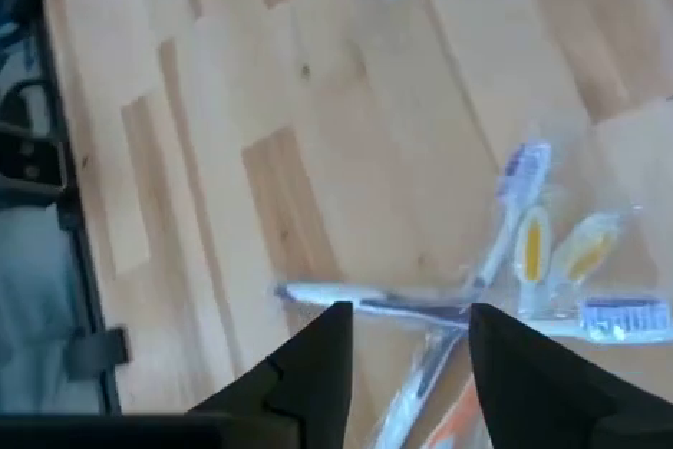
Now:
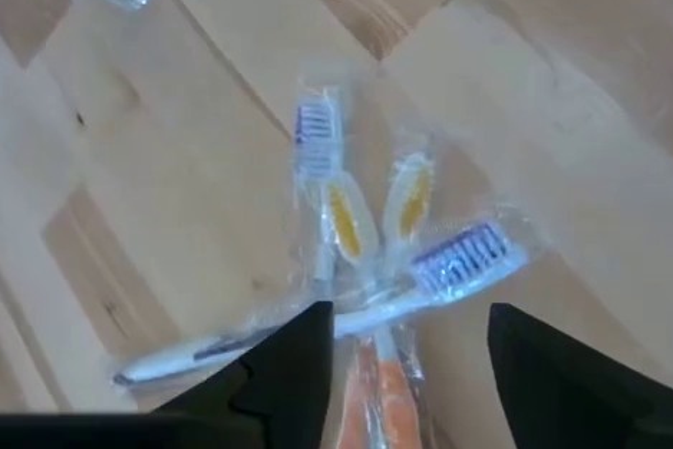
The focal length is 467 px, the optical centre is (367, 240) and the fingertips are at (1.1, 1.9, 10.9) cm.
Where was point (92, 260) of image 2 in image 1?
[281, 191]
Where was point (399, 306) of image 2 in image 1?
[547, 328]
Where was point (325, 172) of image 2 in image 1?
[523, 201]
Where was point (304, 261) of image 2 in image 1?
[478, 262]
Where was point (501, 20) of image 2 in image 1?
out of view
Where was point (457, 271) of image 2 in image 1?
[612, 323]
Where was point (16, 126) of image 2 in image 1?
[245, 55]
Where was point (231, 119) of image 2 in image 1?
[447, 125]
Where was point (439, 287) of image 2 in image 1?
[590, 327]
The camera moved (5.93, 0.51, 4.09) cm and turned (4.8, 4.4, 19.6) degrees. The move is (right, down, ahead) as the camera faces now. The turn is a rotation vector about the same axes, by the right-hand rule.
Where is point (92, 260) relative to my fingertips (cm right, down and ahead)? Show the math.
Match in image 1: (281, 191)
Lens distortion: small
Without the rotation = (281, 191) rotated by (-4.8, -4.4, -19.6) degrees = (239, 267)
Disparity in x = 239 - 92 = 147 px
Pixels from centre = 239 - 367 = -128 px
Depth = (focal length × move right - pixels from centre × move ahead) / disparity = (467 × 5.93 - (-128) × 4.09) / 147 = (2769.31 - (-523.52)) / 147 = 3292.83 / 147 = 22.4 cm
Right of the camera = (x - centre x) × depth / focal length = (92 - 367) × 22.4 / 467 = -13.2 cm
Down from the camera = (y - centre y) × depth / focal length = (260 - 240) × 22.4 / 467 = 1.0 cm
From the fingertips = (right, down, depth) - fingertips = (-13.2, 1.0, 22.4) - (1.1, 1.9, 10.9) = (-14.3, -0.9, 11.5) cm
Between the fingers? no
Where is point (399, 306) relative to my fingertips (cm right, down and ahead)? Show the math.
Match in image 1: (547, 328)
Lens distortion: small
Without the rotation = (547, 328) rotated by (-4.8, -4.4, -19.6) degrees = (535, 306)
Disparity in x = 535 - 399 = 136 px
Pixels from centre = 535 - 367 = 168 px
Depth = (focal length × move right - pixels from centre × move ahead) / disparity = (467 × 5.93 - 168 × 4.09) / 136 = (2769.31 - 687.12) / 136 = 2082.19 / 136 = 15.3 cm
Right of the camera = (x - centre x) × depth / focal length = (399 - 367) × 15.3 / 467 = 1.0 cm
Down from the camera = (y - centre y) × depth / focal length = (306 - 240) × 15.3 / 467 = 2.2 cm
From the fingertips = (right, down, depth) - fingertips = (1.0, 2.2, 15.3) - (1.1, 1.9, 10.9) = (-0.1, 0.3, 4.4) cm
Between the fingers? no
